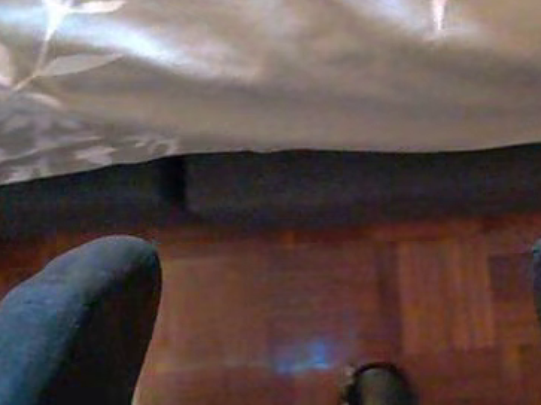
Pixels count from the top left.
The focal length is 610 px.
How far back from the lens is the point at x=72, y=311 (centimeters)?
7.1 centimeters
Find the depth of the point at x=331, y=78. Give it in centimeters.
32.2 centimeters
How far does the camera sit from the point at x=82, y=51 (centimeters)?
31.7 centimeters
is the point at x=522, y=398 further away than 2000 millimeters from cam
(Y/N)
N
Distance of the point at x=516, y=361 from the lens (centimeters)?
65.7 centimeters
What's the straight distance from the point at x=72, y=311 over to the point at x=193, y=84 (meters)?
0.270 meters
